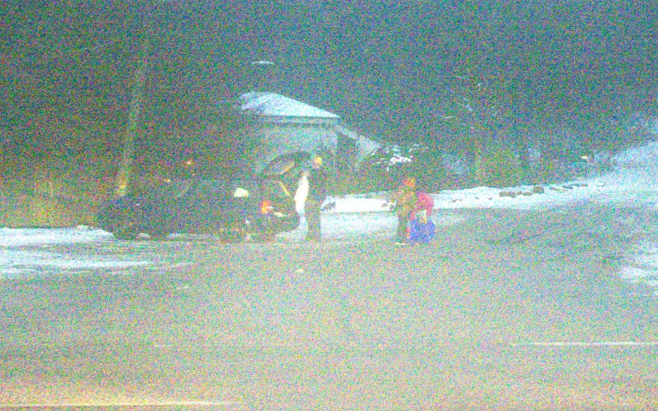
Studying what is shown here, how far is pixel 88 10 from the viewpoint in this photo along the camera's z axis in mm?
42959

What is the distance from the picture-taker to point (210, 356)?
13.7 m

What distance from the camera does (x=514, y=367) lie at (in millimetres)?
13535

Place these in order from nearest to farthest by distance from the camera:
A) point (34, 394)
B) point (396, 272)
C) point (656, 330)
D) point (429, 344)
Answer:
point (34, 394) < point (429, 344) < point (656, 330) < point (396, 272)

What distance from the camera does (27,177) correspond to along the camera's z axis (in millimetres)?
37124

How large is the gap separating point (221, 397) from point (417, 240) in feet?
80.2

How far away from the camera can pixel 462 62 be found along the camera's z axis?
67581mm

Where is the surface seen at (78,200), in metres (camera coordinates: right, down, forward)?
(-6.49, -0.12, 45.89)

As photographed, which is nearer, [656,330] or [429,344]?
[429,344]

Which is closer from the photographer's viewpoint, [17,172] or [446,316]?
[446,316]

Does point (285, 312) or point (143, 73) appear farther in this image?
point (143, 73)

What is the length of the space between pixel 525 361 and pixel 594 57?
53108 millimetres

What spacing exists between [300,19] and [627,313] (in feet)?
74.4

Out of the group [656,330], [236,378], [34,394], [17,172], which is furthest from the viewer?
[17,172]

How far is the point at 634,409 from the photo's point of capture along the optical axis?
35.8ft

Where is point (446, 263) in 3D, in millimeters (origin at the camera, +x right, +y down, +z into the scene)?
(1956, 968, 29212)

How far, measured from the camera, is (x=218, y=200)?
121 ft

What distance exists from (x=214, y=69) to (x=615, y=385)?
1412 inches

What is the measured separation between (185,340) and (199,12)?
27.1 m

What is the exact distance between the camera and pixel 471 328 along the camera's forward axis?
16.9 meters

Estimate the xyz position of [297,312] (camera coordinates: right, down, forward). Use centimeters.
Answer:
(-34, 114, 1894)

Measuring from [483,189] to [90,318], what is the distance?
166ft

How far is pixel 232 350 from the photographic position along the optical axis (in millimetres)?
14481
